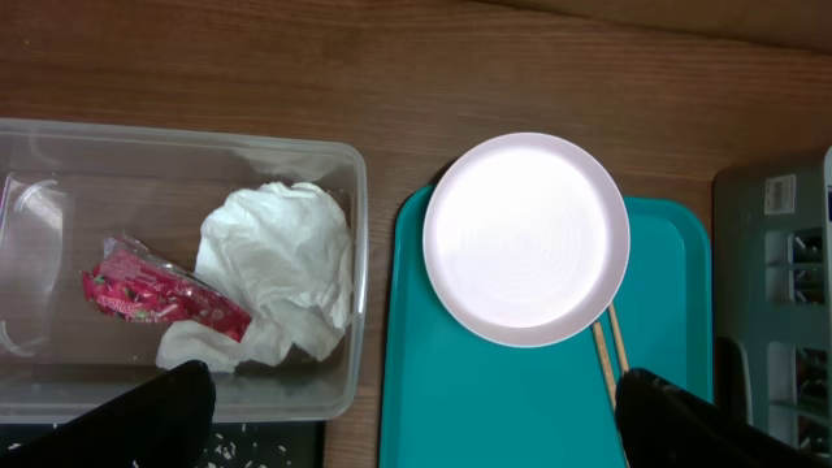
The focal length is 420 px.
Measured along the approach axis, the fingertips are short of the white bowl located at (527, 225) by 0.284 m.
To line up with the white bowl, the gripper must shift right.
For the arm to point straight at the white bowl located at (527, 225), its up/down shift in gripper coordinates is 0.091 m down.
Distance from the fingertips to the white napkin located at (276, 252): 0.278 m.
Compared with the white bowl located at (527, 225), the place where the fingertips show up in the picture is lower.
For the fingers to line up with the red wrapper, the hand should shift 0.216 m left.
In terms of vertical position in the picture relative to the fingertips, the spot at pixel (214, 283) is further up.
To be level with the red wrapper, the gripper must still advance 0.203 m.
